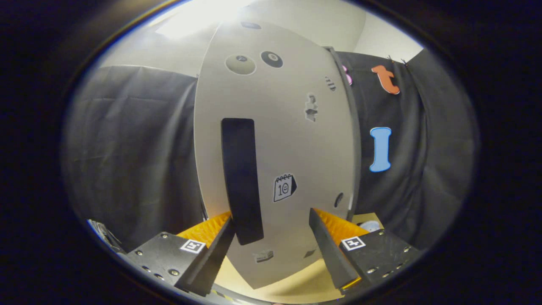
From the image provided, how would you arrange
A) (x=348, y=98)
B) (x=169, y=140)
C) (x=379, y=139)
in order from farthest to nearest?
1. (x=169, y=140)
2. (x=379, y=139)
3. (x=348, y=98)

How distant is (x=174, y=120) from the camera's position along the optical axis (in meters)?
0.80

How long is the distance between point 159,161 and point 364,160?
136.5 cm

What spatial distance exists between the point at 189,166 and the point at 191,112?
490mm

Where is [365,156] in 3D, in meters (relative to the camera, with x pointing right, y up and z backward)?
(0.561, 0.014, -0.726)

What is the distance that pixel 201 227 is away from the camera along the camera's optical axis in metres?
0.10

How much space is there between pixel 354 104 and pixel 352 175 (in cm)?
21.4

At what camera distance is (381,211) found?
2.415 feet

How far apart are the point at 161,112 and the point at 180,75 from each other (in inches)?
15.87

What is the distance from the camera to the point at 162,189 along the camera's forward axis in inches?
28.93

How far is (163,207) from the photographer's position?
724 mm

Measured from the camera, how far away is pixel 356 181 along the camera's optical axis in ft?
1.07

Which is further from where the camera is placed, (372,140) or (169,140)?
(169,140)

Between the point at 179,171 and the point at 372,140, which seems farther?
the point at 179,171

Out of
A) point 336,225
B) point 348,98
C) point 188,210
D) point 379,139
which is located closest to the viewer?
point 336,225

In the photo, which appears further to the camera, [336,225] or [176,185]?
[176,185]

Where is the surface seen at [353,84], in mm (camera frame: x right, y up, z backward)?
(502, 538, -660)

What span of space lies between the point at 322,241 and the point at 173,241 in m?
0.12

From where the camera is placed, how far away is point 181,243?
0.201 ft

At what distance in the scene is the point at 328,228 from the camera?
10.2 centimetres

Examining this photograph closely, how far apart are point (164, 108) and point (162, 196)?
745mm

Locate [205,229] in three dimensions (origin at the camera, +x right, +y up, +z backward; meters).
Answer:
(-0.061, -0.072, -0.095)

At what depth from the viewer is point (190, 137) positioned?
912 mm
